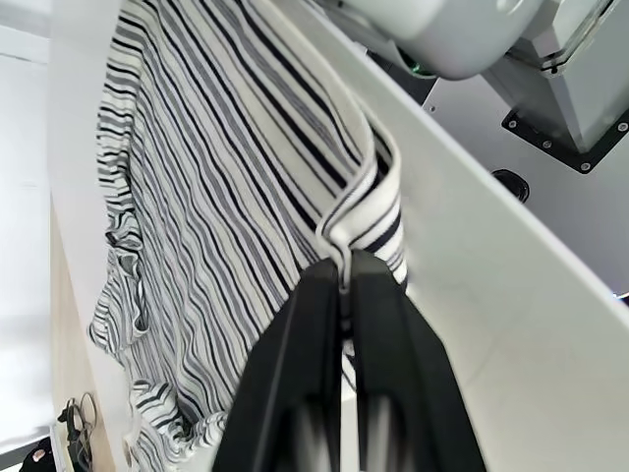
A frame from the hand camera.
Query: Which has the larger depth value, the spot at pixel [292, 120] or the spot at pixel [609, 297]?
Result: the spot at pixel [292, 120]
Query: ok so the spot at pixel [238, 64] and the spot at pixel [484, 227], which one is further away from the camera in this shot
Result: the spot at pixel [238, 64]
Query: How far does the spot at pixel [574, 408] sit from the spot at pixel [609, 297]?
Result: around 32 millimeters
Query: Give an estimate of the distance between the spot at pixel [301, 225] and the spot at pixel [292, 120].
Result: around 41 millimeters
Query: Compare the spot at pixel [301, 225] with the spot at pixel [574, 408]: which one is closer to the camera?
Result: the spot at pixel [574, 408]
Query: Are the camera and the spot at pixel [340, 177] separated by more than 200 millimeters?
Result: no
